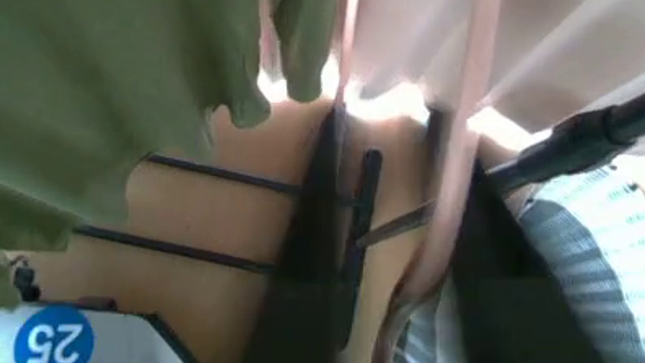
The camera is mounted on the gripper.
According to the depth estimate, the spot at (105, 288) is 983 mm from the camera.
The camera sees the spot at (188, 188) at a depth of 1021 mm.
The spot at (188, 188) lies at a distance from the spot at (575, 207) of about 686 mm.
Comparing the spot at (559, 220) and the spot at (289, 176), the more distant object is the spot at (289, 176).
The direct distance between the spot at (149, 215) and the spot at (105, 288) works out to 148 mm.
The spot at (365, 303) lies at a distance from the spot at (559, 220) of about 397 mm.
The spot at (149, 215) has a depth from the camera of 1007 mm.
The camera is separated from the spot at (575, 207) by 819 mm.
